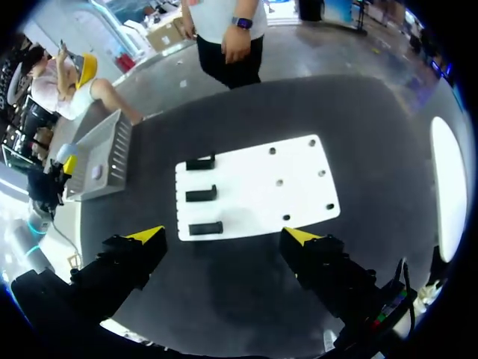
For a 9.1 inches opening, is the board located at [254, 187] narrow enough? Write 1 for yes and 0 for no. 1
